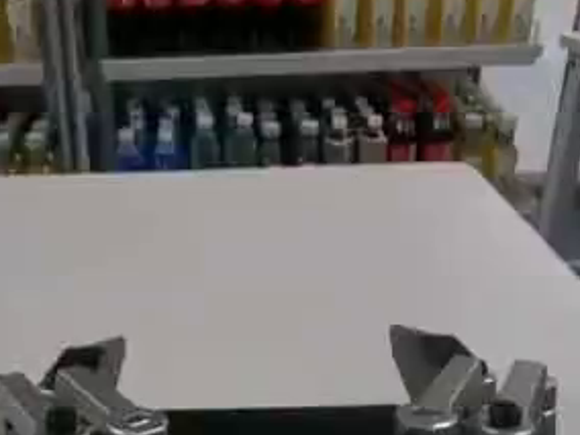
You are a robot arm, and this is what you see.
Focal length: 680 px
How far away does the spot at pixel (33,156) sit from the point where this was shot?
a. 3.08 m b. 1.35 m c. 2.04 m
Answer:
b. 1.35 m
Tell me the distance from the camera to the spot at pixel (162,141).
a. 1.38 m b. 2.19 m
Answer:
a. 1.38 m
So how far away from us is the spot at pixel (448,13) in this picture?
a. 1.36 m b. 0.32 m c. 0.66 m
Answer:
a. 1.36 m
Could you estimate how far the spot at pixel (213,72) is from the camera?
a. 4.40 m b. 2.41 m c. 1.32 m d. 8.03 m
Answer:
c. 1.32 m
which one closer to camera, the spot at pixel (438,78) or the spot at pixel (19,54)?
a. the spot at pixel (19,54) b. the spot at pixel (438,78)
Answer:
a. the spot at pixel (19,54)
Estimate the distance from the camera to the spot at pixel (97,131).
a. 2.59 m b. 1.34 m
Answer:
b. 1.34 m
